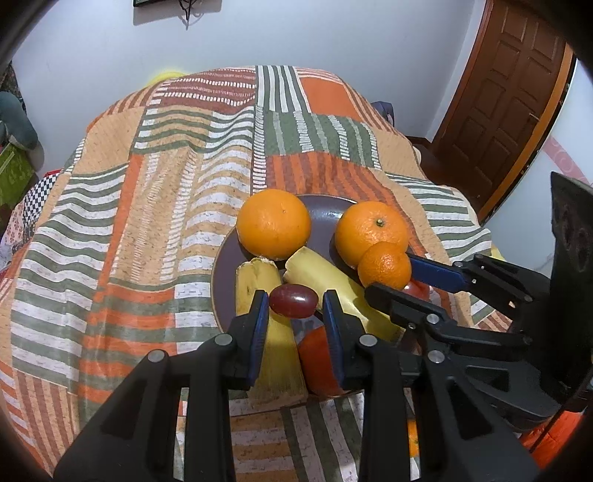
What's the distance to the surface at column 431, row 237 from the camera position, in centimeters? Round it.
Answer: 25 cm
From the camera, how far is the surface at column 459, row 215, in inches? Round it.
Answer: 12 in
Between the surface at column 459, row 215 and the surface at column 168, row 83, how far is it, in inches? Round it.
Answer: 23 in
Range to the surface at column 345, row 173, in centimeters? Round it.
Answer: 32 cm
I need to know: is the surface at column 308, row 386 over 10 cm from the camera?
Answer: yep
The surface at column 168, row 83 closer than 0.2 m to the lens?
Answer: nope
